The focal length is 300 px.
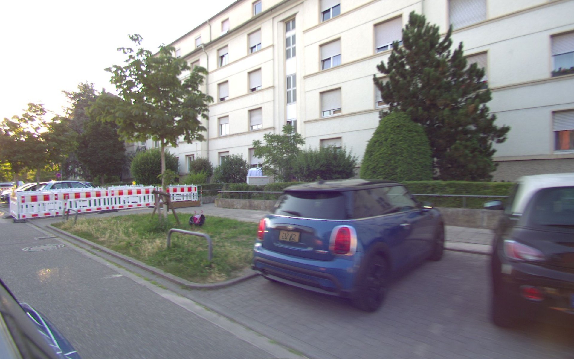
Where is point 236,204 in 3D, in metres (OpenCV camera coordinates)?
(-2.17, 1.18, 14.00)

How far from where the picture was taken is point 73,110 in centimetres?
4679

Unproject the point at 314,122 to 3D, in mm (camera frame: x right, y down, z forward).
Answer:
(2075, -3594, 19608)

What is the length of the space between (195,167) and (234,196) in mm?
11046

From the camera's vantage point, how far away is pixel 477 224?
7.73 metres

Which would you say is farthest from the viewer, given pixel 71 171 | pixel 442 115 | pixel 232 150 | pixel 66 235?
pixel 71 171

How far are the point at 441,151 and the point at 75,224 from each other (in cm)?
1294

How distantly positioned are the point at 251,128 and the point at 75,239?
57.7ft

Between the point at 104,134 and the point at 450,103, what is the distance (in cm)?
3419

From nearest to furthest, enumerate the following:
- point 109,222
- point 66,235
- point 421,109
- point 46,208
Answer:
point 66,235, point 109,222, point 421,109, point 46,208

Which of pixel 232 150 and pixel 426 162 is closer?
pixel 426 162

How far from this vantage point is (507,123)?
34.1 ft

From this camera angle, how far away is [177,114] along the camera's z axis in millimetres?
8193

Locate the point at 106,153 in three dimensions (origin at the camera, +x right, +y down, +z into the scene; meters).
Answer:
(-19.72, -2.74, 33.43)

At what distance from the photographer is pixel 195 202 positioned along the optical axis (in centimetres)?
1548

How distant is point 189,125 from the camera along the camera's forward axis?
791 centimetres

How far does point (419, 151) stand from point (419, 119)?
1776 mm

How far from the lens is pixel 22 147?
64.4ft

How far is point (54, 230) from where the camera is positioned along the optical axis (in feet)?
30.4

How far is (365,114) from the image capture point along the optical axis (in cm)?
1719

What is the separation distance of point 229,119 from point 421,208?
22.8 metres

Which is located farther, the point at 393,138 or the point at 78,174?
the point at 78,174

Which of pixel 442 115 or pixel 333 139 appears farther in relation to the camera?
pixel 333 139
